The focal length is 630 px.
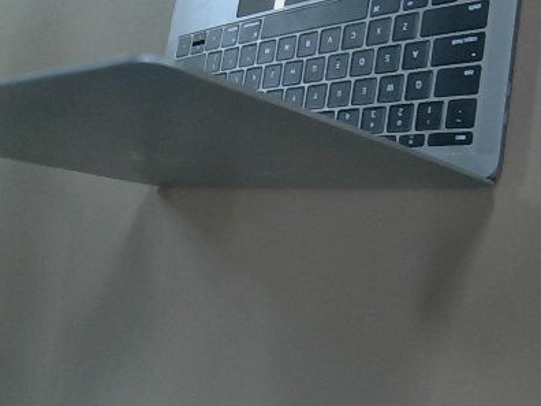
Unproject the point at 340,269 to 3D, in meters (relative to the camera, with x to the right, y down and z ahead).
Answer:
(0.042, 0.040, 0.373)

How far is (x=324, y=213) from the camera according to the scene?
0.390m

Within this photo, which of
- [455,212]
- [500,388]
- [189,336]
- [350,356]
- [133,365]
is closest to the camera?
[500,388]

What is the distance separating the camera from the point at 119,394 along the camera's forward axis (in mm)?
496

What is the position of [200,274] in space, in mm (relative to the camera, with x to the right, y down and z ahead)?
(-50, 51, 461)

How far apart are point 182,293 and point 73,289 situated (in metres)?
0.150

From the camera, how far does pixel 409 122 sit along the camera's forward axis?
34.9 centimetres

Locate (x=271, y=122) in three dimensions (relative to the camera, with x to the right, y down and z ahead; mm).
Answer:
(0, -28, 223)

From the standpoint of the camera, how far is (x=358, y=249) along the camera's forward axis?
0.367m

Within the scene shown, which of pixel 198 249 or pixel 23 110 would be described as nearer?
pixel 23 110

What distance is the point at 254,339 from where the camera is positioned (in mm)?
410

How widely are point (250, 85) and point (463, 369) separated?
0.245 meters

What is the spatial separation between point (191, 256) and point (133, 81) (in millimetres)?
292

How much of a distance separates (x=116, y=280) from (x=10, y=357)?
17.8 centimetres

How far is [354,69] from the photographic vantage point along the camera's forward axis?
0.385 metres

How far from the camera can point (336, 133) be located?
0.230 m

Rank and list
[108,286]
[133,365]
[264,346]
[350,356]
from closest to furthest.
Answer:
[350,356] < [264,346] < [133,365] < [108,286]

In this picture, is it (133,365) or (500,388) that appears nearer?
(500,388)

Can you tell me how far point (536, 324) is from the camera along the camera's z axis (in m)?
0.287

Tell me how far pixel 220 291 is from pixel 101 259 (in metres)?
0.155

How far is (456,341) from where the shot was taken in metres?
0.312

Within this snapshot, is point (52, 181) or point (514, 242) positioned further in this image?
point (52, 181)

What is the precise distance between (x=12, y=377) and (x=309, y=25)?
0.435 metres
